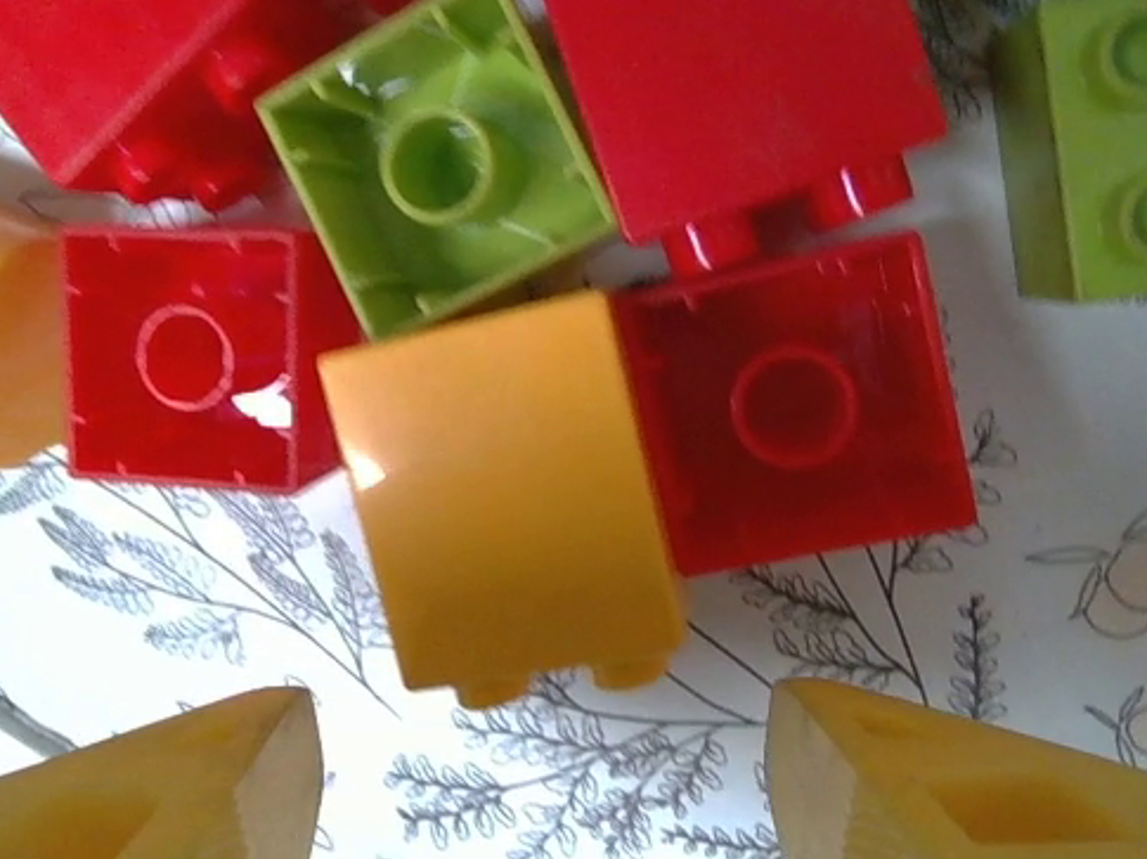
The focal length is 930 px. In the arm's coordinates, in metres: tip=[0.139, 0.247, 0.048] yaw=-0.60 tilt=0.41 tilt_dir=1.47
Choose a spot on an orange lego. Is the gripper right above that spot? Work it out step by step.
Orange lego: at (502, 493)
Where the gripper would land: (552, 704)
Offset right in the picture ≈ -0.004 m
Offset up in the picture ≈ 0.022 m
Picture right, in the arm's axes = (cos(yaw), sin(yaw)) = (cos(-0.60), sin(-0.60)) = (0.825, -0.565)
Picture up, in the arm's axes = (-sin(yaw), cos(yaw)) = (0.565, 0.825)
Move = offset right × picture right + offset up × picture up = -0.004 × (0.825, -0.565) + 0.022 × (0.565, 0.825) = (0.009, 0.020) m
Goal = tip + move = (0.139, 0.247) + (0.009, 0.020) = (0.148, 0.267) m
Distance to move = √(0.009² + 0.020²) = 0.022 m
Lined up (within 0.02 m)? 0.022 ≥ 0.02, so no
